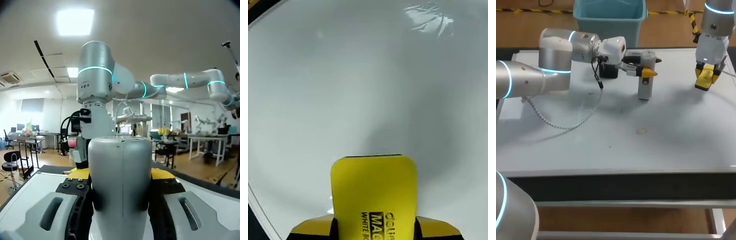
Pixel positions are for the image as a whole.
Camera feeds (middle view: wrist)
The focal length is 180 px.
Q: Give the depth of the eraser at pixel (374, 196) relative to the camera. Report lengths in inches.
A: 3.6 inches
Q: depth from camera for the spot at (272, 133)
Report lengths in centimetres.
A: 19.2 centimetres
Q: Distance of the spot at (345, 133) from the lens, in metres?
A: 0.184 metres
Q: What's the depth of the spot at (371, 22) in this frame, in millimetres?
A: 207 millimetres
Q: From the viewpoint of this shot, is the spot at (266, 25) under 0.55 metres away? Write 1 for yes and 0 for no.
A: 1
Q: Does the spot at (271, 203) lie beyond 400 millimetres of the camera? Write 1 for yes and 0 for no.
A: 0
